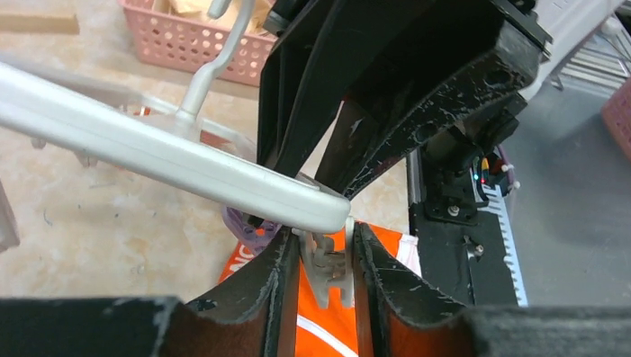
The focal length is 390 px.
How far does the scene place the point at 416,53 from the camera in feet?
0.479

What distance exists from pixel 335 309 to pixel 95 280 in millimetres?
213

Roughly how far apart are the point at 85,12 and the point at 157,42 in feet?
0.493

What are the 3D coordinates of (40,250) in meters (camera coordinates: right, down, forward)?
(-0.243, 0.064, 0.347)

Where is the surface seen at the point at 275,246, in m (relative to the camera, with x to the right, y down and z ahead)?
(-0.012, 0.020, 0.116)

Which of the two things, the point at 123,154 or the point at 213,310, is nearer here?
the point at 213,310

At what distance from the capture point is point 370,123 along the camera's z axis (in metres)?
0.164

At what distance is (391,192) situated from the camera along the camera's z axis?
472mm

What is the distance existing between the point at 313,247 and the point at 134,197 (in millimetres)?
314

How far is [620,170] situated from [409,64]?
627mm

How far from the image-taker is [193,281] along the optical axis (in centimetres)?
36.0

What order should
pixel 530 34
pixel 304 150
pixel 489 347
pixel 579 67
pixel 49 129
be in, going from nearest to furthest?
pixel 489 347
pixel 49 129
pixel 530 34
pixel 304 150
pixel 579 67

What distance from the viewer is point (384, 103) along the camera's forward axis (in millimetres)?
161

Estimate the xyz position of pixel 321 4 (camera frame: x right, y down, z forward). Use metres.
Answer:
(0.002, -0.058, 0.131)

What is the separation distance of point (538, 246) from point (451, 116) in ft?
1.356

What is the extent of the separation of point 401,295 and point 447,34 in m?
0.095

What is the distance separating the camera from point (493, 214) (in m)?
0.481

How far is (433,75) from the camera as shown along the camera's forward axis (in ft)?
0.449

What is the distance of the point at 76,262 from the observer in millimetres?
347

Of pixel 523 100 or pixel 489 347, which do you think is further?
pixel 523 100

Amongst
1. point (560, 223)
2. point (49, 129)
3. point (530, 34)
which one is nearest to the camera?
point (49, 129)

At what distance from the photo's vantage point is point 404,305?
7.2 centimetres

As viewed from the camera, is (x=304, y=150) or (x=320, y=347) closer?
(x=304, y=150)
